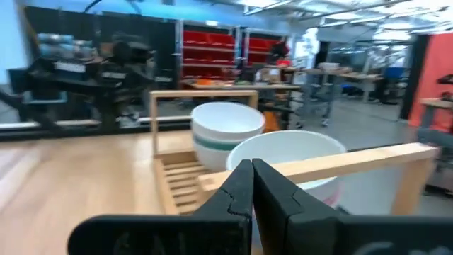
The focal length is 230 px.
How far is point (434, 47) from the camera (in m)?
3.413
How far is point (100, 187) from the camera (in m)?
0.426
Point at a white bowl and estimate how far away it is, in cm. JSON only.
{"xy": [225, 120], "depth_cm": 51.0}
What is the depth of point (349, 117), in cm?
419.4
